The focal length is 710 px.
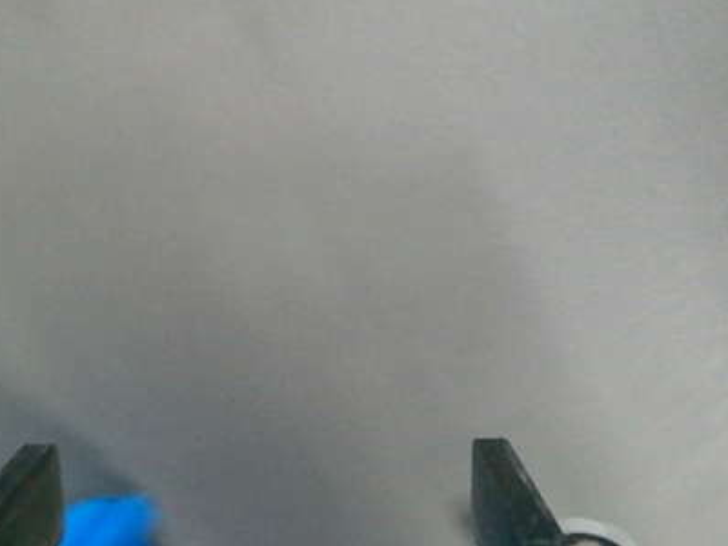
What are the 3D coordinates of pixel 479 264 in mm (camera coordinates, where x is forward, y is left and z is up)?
(340, -54, 4)

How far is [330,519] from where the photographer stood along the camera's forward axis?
402 mm

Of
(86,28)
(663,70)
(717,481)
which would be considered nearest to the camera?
(663,70)

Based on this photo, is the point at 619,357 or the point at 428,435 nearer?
the point at 619,357

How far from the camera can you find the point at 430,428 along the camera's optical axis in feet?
1.228

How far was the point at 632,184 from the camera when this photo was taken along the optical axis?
31.8 cm

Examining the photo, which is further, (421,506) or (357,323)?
(421,506)

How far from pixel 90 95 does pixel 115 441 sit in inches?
7.78

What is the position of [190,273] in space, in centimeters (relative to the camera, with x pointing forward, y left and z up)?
(36.2, 9.0, 0.0)

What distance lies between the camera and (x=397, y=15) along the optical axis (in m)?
0.305

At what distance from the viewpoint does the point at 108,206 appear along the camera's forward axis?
1.164 feet

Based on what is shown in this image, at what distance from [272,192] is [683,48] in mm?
191

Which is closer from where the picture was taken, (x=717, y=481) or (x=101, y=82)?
(x=101, y=82)

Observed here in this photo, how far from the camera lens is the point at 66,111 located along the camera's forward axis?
34.0cm

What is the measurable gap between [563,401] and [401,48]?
0.617ft

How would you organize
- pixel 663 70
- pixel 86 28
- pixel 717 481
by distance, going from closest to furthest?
pixel 663 70 → pixel 86 28 → pixel 717 481

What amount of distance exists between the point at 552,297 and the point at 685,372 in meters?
0.072

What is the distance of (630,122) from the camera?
1.015 ft

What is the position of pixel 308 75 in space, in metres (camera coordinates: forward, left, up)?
(0.319, 0.026, 0.091)

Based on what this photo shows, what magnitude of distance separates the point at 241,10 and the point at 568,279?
197 millimetres

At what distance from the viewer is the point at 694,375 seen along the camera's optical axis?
0.346 metres

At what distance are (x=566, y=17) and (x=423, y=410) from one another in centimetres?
20.1

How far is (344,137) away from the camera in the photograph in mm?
327
